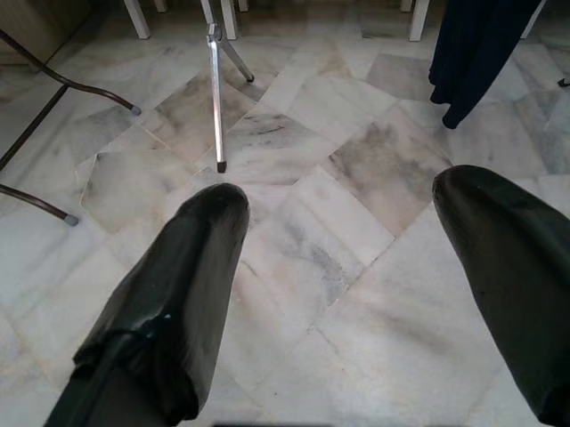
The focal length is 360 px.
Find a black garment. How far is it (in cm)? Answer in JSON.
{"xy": [482, 30], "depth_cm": 80.4}
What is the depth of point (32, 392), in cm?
71.7
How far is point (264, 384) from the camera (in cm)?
68.8
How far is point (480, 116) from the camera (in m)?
1.074
